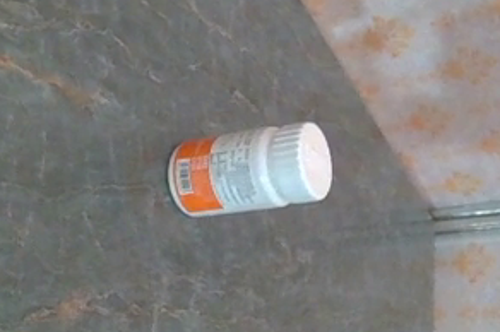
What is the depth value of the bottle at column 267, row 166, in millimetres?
Around 344 mm.
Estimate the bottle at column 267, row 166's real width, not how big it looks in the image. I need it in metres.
Maybe 0.042 m.
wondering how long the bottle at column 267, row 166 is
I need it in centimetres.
9.0 cm, roughly.
